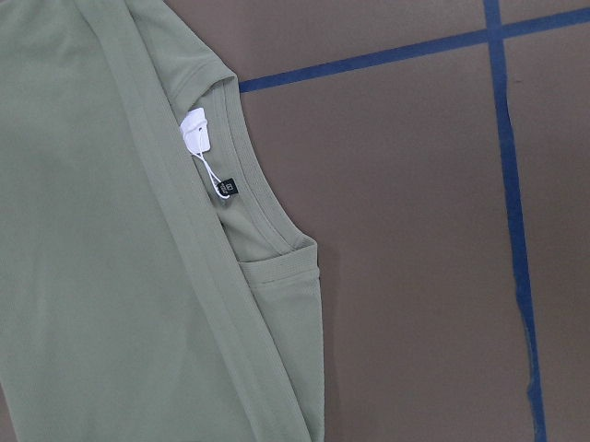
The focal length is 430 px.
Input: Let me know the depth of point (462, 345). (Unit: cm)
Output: 30.9 centimetres.
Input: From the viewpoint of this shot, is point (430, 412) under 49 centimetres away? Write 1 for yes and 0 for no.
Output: 1
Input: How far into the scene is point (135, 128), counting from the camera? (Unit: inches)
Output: 15.5 inches.
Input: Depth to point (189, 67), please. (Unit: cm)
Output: 38.0 centimetres.
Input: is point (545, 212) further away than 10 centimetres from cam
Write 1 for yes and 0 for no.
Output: 1
